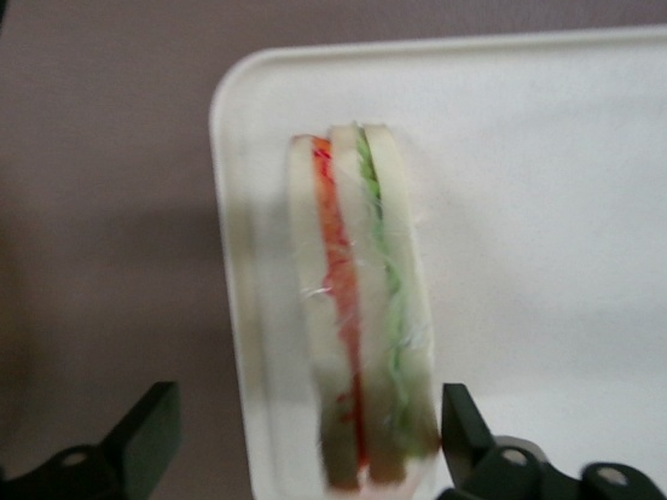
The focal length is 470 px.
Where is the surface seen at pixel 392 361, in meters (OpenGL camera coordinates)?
(0.018, -0.033, -0.140)

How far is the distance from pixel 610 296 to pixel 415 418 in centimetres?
14.7

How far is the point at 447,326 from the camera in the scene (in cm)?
24.4

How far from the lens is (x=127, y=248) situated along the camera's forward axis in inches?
10.17

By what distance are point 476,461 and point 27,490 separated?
0.101 metres

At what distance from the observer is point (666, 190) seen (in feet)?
0.705

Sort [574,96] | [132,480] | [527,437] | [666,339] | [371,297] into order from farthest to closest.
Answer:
1. [527,437]
2. [666,339]
3. [574,96]
4. [371,297]
5. [132,480]

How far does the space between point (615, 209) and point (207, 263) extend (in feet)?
0.684

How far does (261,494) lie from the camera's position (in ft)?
0.916

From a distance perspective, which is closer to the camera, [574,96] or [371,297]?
[371,297]

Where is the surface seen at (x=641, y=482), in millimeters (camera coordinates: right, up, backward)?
(62, -47, -93)

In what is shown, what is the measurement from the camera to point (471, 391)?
251 mm

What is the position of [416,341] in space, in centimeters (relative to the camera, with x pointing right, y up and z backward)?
(2.5, -2.8, -14.1)

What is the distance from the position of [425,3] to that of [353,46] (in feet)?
0.124

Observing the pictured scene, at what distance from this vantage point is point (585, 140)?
0.701 feet

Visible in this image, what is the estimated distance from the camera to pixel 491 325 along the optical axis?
0.241m

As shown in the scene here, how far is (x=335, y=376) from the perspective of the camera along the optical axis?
14.2 cm

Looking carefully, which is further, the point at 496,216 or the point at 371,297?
the point at 496,216

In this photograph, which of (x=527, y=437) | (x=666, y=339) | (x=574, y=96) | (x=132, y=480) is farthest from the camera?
(x=527, y=437)

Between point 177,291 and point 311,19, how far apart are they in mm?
157

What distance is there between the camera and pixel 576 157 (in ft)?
0.708

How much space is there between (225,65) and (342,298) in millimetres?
145

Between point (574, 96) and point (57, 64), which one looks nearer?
point (574, 96)
